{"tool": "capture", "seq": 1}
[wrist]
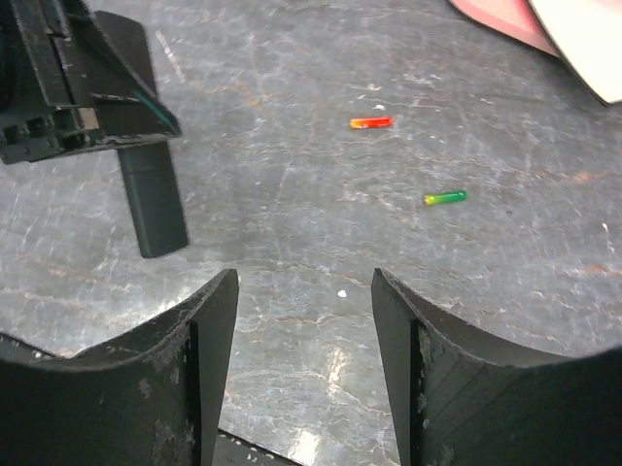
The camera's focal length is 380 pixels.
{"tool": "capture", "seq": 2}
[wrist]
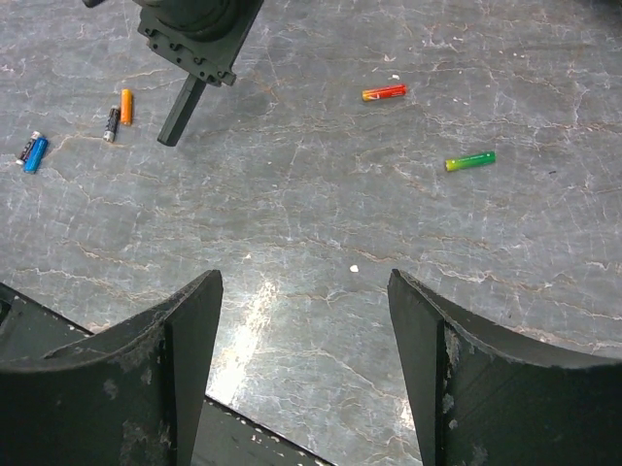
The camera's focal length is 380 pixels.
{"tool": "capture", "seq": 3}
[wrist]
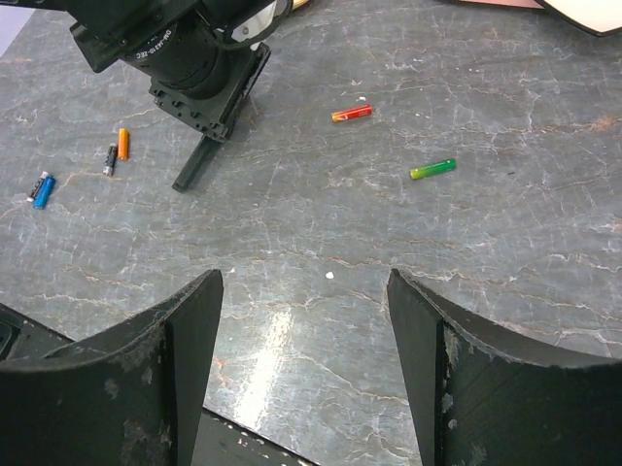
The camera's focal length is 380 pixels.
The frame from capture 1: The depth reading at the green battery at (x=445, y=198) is 38.0 centimetres.
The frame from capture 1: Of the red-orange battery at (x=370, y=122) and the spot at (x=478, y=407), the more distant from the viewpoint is the red-orange battery at (x=370, y=122).
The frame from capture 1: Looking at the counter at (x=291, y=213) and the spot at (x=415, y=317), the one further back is the counter at (x=291, y=213).
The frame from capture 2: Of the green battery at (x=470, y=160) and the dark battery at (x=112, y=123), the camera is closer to the green battery.
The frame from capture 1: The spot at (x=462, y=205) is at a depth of 38.8 centimetres.
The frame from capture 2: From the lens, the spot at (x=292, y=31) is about 42.5 centimetres away.
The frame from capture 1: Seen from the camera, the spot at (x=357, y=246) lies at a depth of 37.1 centimetres.
